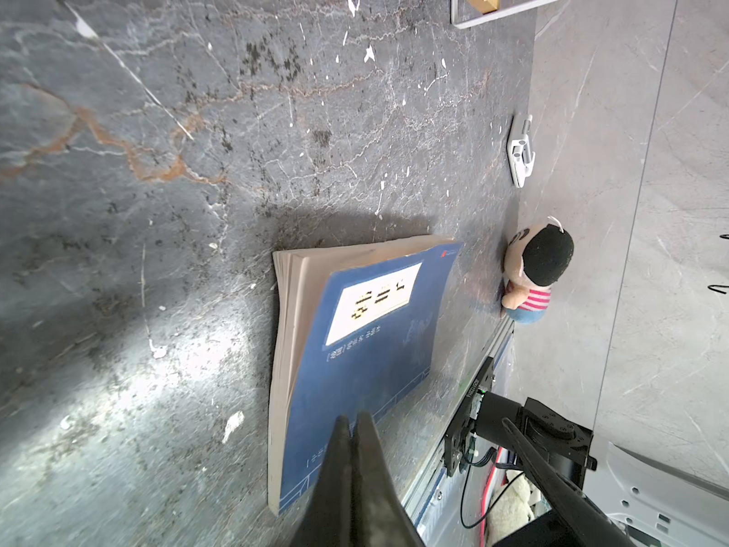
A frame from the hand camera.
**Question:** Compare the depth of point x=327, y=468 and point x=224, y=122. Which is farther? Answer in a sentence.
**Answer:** Comparing point x=224, y=122 and point x=327, y=468, the more distant object is point x=224, y=122.

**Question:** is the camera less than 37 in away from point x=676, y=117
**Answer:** yep

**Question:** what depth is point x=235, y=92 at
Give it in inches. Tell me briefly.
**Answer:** The image puts point x=235, y=92 at a depth of 4.6 in.

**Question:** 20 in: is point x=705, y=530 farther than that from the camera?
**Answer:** nope

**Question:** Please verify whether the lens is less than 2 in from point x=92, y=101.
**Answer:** nope

